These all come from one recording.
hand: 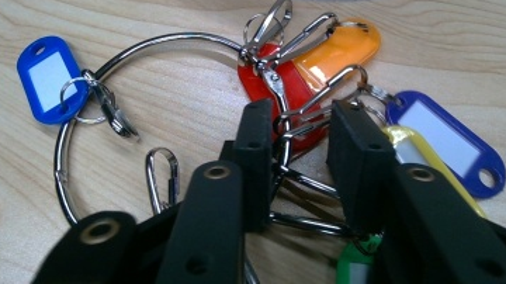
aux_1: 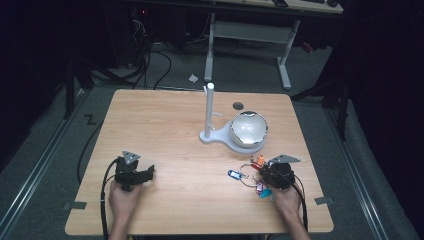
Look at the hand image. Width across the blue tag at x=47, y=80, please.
0.022 m.
